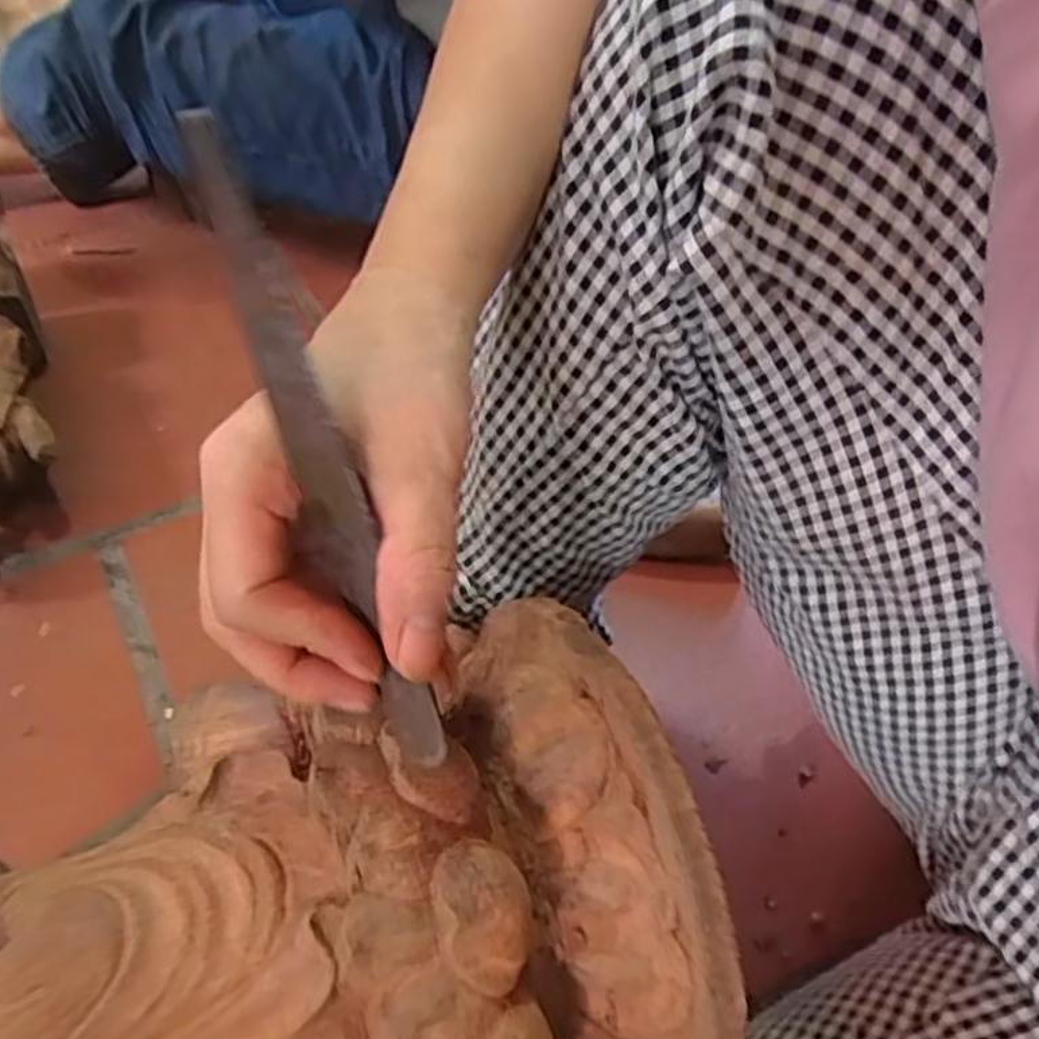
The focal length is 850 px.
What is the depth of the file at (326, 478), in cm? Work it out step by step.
Endpoints: (199, 110), (424, 765)
True span ≈ 18.3 cm
Span in the image = √((424 - 199)² + (765 - 110)²) = 693 px
Distance = focal length × true span / span in the image = 850 × 18.3 / 693 = 22.4 cm
